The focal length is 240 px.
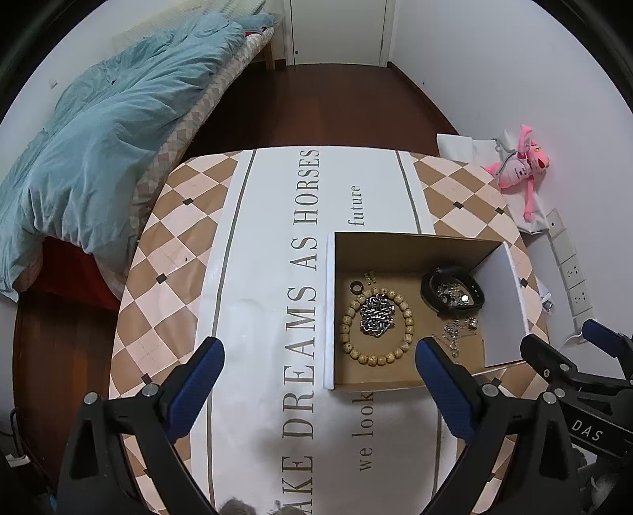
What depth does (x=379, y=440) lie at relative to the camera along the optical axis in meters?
0.180

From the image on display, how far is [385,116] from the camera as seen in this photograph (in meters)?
1.176

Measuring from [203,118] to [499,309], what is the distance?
0.729m

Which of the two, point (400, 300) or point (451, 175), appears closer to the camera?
point (400, 300)

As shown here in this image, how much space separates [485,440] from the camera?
4.3cm

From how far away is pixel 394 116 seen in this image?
3.893 feet

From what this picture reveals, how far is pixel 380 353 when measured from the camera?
21.5 cm

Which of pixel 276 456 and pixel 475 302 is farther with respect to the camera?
pixel 475 302

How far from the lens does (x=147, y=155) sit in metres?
0.320

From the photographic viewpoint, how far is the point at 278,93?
4.342 ft

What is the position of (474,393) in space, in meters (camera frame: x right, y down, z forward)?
(0.055, 0.044, 0.064)

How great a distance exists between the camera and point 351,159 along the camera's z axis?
33.3 cm

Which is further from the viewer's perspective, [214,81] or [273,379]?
[214,81]

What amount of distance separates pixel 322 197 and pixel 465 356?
9.89 inches

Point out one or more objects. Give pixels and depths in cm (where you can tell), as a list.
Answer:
- silver chain [376,313]
- black band [429,291]
- open cardboard box [503,308]: 18.7 cm
- thin silver necklace [455,336]
- wooden bead bracelet [356,355]
- blue duvet [86,159]

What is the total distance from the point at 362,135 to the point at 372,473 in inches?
49.91

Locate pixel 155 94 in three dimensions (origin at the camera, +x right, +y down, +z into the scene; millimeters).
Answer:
(-328, -353, 307)

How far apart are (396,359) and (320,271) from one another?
11.8 centimetres
